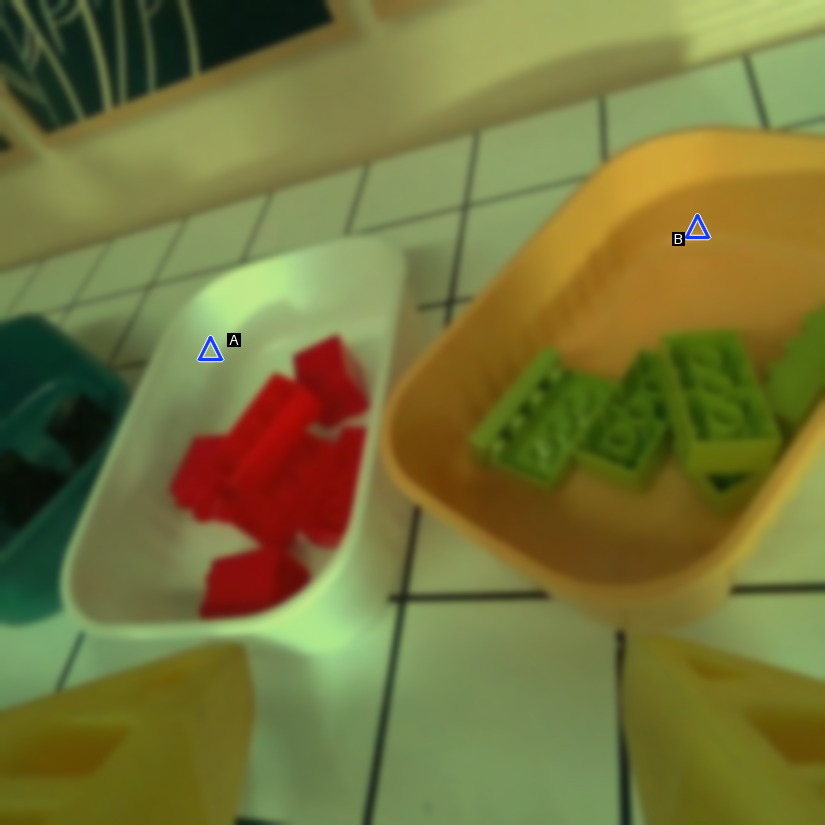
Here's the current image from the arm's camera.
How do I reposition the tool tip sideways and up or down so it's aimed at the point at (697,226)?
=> 15.1 centimeters right, then 0.2 centimeters up
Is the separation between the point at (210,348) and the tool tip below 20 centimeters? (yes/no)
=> no
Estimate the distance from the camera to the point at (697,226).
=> 37.7 centimeters
